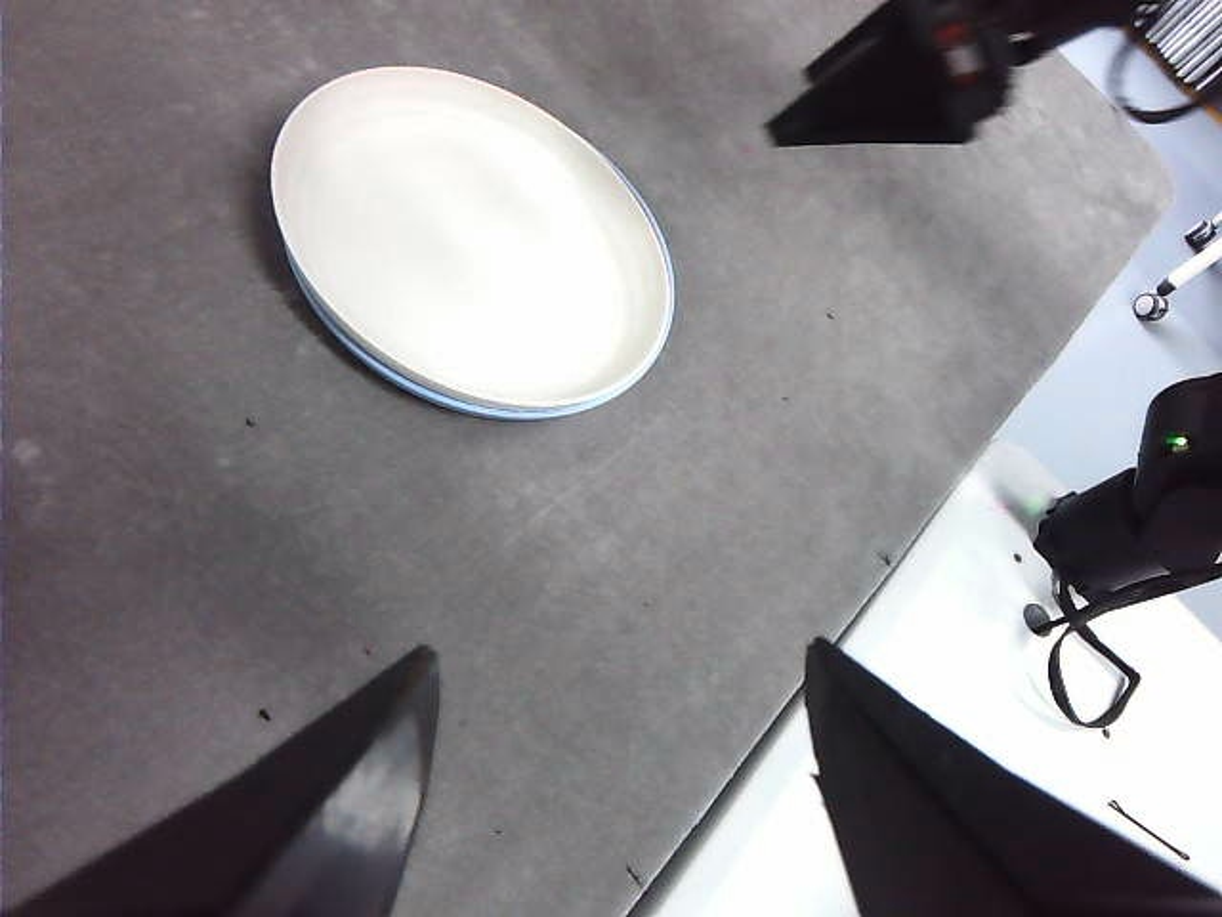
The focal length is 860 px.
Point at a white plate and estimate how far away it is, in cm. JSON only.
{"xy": [468, 239], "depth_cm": 45.6}
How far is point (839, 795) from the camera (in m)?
0.106
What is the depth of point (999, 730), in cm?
45.7
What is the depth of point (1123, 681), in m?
0.506
